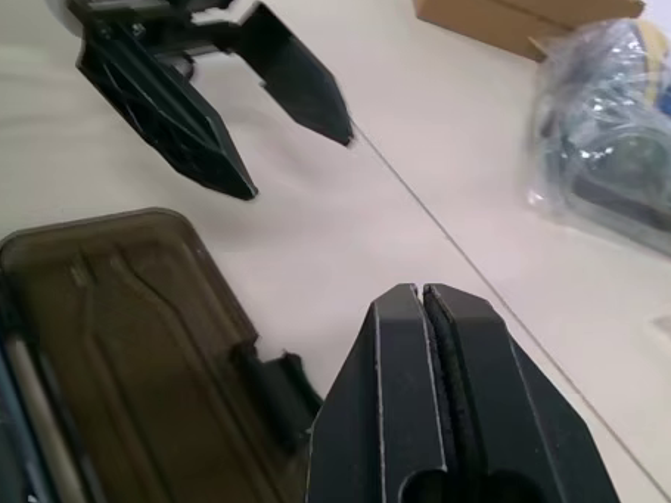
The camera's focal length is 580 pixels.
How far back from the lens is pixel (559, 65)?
About 20.0 inches
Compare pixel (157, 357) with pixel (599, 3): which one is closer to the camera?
Pixel (157, 357)
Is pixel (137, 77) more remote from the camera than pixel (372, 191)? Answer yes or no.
No
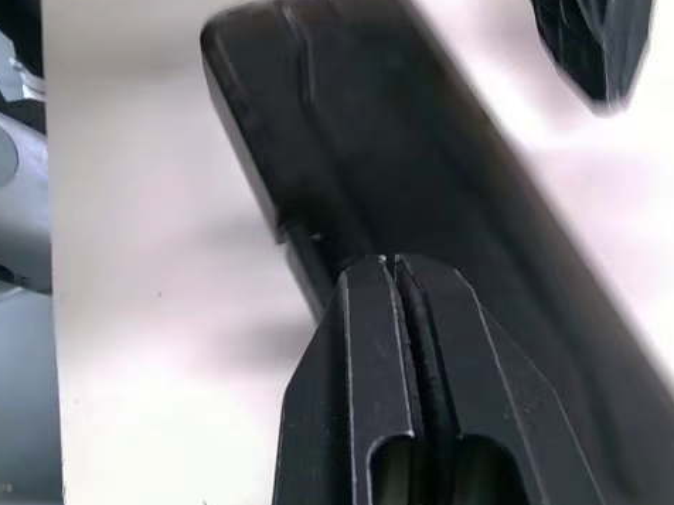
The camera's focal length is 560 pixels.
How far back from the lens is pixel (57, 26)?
About 8.8 inches
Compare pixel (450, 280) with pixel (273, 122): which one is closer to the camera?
Pixel (450, 280)
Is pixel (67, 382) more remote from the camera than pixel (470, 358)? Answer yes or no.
Yes
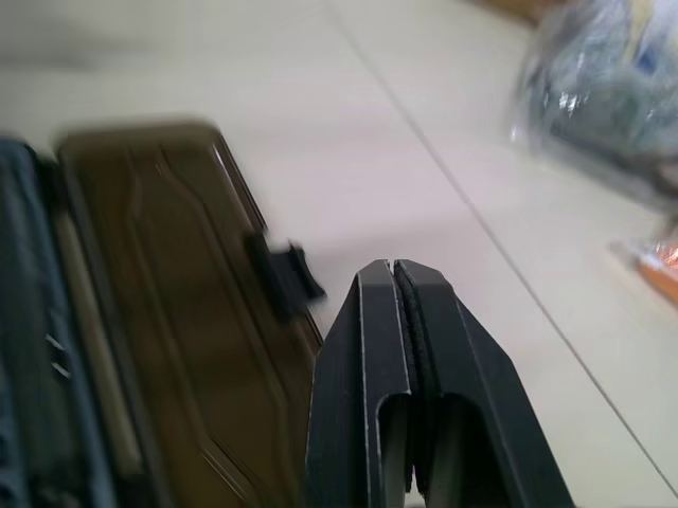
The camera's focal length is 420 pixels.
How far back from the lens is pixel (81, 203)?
About 7.6 inches
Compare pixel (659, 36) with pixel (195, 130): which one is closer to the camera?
Pixel (195, 130)
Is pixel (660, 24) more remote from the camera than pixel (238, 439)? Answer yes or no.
Yes
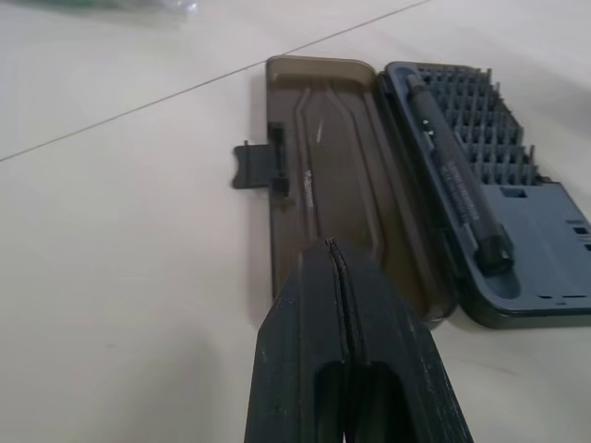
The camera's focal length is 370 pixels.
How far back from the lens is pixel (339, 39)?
About 12.3 inches
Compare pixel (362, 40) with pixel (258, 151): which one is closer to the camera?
Pixel (258, 151)
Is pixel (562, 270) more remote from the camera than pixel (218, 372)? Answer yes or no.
Yes
